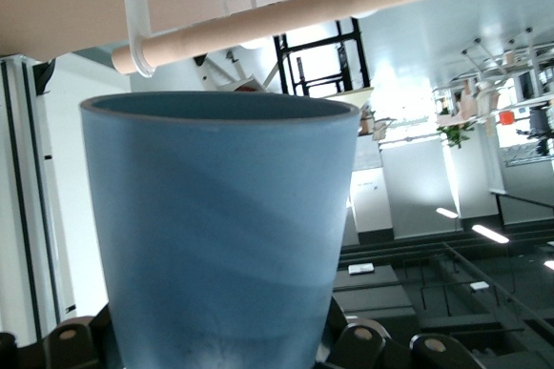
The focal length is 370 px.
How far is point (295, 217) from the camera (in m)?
0.090
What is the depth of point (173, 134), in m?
0.078
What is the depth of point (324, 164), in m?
0.090
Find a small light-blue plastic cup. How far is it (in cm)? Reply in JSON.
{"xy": [218, 231], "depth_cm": 8.6}
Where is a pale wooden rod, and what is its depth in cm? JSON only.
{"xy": [343, 6], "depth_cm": 15.1}
